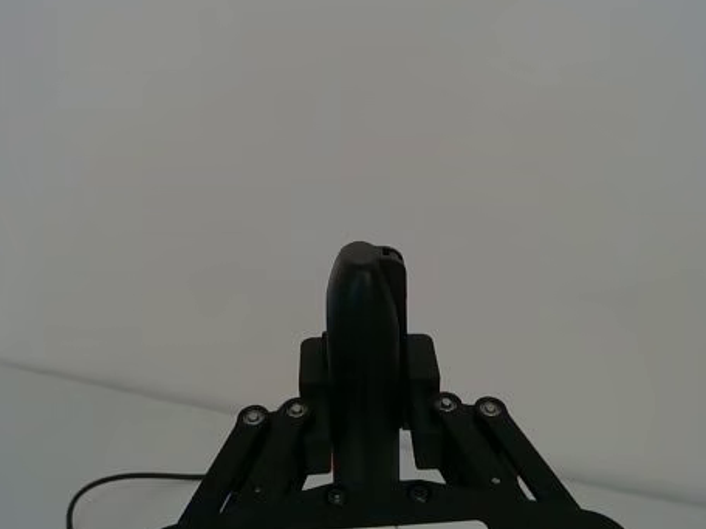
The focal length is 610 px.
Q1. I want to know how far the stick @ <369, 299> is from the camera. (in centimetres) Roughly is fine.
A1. about 15 cm

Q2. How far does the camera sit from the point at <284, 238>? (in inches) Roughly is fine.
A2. about 20 in

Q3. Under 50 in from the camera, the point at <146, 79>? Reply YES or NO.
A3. YES

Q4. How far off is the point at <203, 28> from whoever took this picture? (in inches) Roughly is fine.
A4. about 19 in

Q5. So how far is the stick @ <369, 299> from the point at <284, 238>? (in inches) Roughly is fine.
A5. about 15 in

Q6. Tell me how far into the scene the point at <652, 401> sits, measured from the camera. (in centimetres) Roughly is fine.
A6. about 44 cm

